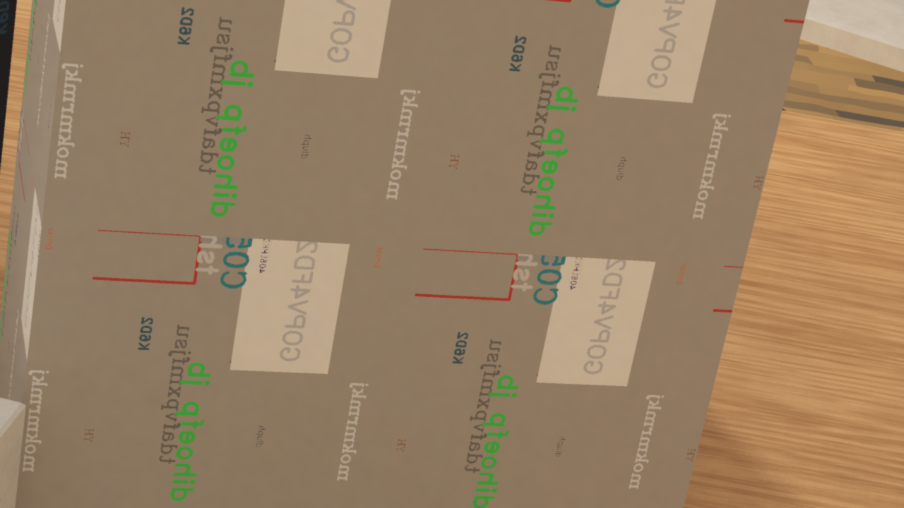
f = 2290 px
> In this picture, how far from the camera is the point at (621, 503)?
51.6 cm from the camera.
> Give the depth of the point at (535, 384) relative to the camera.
I'd say 49.7 cm.
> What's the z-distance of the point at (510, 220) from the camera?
Looks like 47.7 cm.
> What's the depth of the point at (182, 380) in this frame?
About 47.7 cm.
